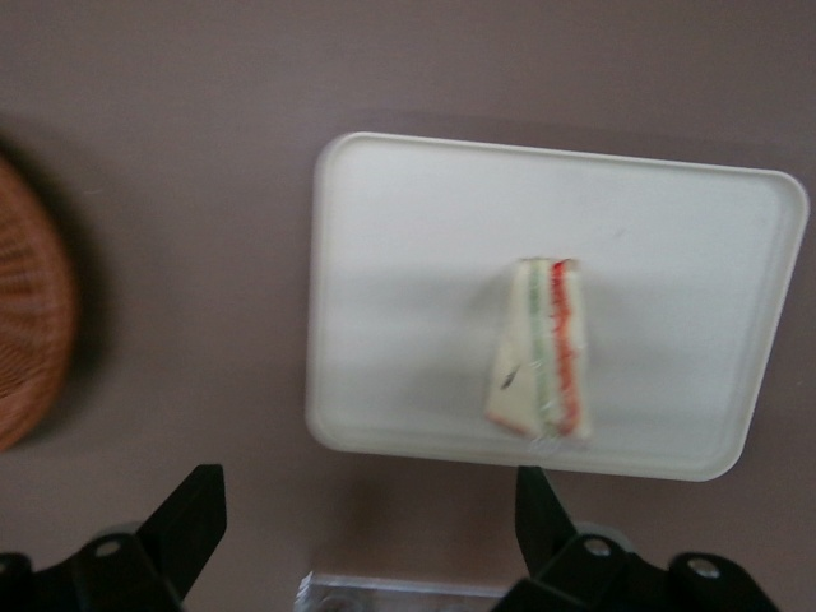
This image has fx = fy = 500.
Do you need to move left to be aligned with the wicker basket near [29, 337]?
yes
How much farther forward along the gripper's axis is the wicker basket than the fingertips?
about 256 mm
